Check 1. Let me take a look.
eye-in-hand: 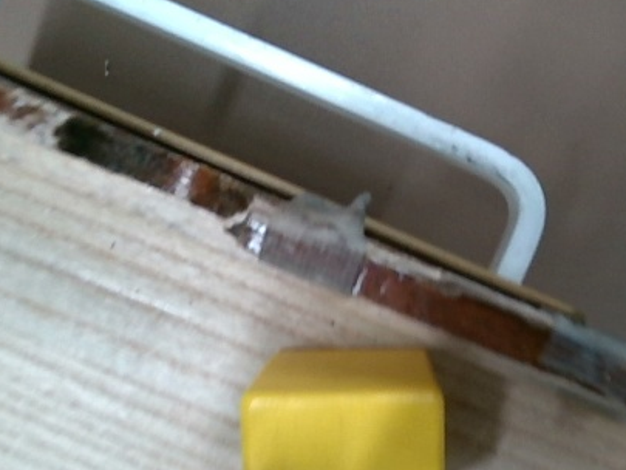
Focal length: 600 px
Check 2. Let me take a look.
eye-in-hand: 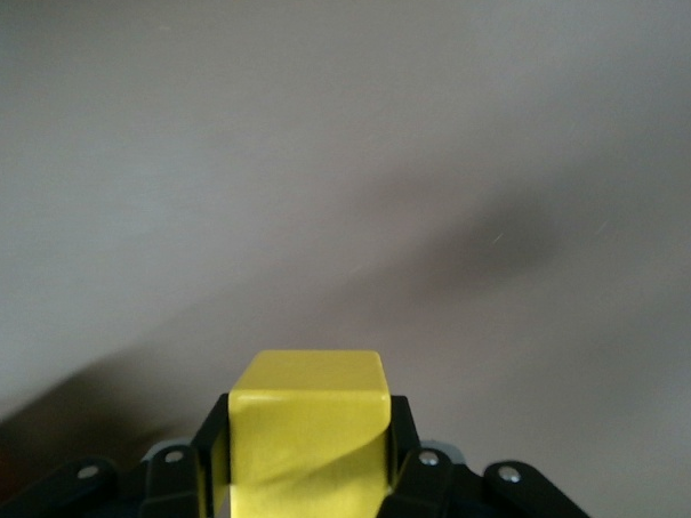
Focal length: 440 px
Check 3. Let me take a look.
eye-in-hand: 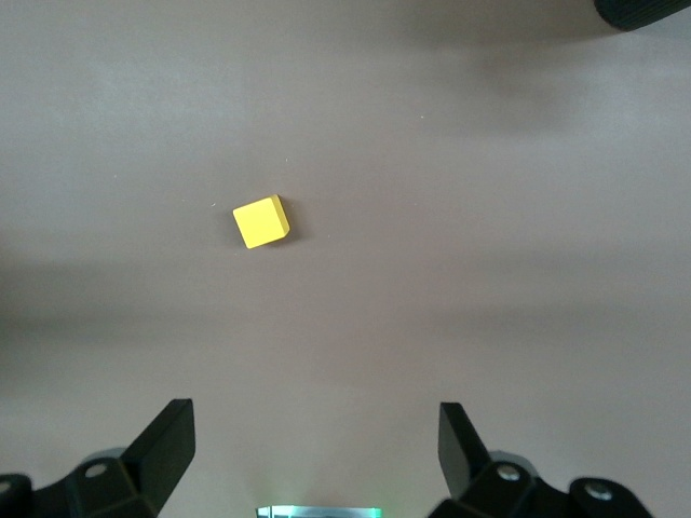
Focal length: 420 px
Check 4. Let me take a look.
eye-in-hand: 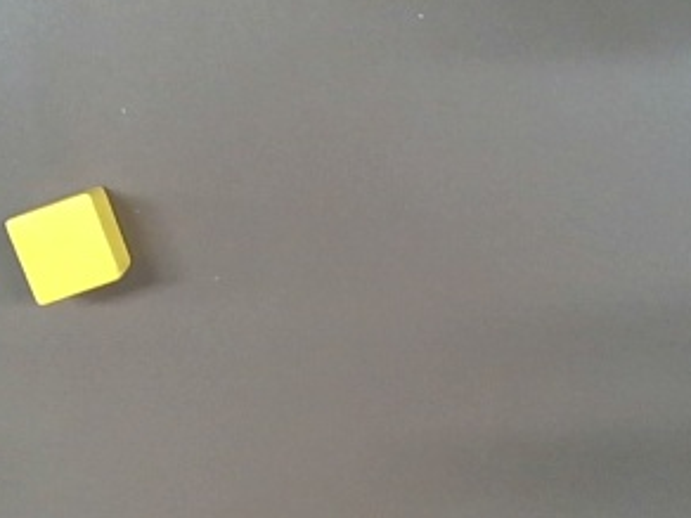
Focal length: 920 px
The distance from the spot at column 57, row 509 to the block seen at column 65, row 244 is 0.188 m.
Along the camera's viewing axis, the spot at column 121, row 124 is 0.522 m out.
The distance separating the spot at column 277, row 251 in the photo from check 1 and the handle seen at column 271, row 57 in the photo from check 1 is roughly 0.057 m.
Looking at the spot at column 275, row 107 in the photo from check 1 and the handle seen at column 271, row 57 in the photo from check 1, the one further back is the spot at column 275, row 107 in the photo from check 1.
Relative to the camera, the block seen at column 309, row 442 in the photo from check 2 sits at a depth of 0.138 m.
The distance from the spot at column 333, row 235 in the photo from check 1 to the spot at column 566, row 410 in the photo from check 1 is 0.105 m.
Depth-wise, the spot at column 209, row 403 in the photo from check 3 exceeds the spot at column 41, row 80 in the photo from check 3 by 0.107 m.
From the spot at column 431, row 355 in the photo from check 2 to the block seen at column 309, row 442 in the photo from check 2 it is 0.299 m.
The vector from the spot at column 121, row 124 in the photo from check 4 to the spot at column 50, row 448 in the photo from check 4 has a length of 0.206 m.
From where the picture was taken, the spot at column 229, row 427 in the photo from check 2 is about 0.140 m away.
